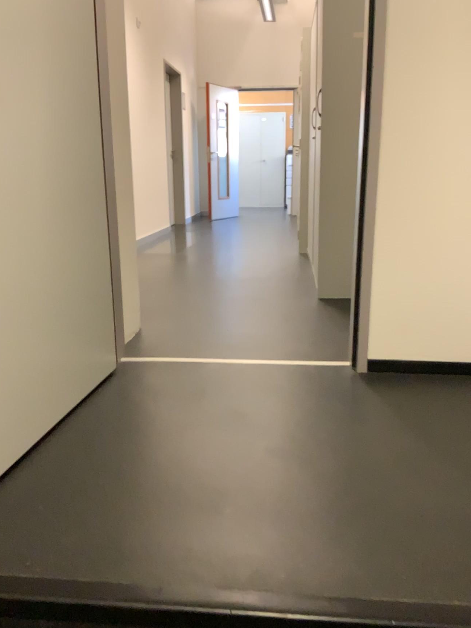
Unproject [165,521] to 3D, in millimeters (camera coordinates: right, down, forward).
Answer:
(-146, 438, 1230)

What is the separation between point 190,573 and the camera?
107 cm

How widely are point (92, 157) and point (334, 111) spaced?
1784mm

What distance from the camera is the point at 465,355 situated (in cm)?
211

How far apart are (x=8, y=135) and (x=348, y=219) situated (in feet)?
7.41

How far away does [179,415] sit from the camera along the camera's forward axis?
177 centimetres

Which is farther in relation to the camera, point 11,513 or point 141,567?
point 11,513

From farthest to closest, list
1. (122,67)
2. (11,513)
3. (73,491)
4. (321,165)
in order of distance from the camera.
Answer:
(321,165)
(122,67)
(73,491)
(11,513)

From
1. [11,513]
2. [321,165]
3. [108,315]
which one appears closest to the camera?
[11,513]

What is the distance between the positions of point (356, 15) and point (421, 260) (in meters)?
1.73

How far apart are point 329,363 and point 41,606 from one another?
1.41m

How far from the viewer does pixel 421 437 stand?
5.28 feet

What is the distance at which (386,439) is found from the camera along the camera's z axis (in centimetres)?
160

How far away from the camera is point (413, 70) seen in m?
1.90

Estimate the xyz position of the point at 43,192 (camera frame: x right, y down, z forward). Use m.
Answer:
(-0.52, -0.33, 1.58)

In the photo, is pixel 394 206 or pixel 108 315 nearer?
pixel 394 206

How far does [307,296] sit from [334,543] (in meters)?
2.39

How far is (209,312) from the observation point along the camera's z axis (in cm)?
309

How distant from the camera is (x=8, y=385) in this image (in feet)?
4.71

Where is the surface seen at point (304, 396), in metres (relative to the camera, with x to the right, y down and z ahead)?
(0.23, 0.27, 1.92)

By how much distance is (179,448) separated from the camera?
156 centimetres

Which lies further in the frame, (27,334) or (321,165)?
(321,165)

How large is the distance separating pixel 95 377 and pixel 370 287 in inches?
39.8
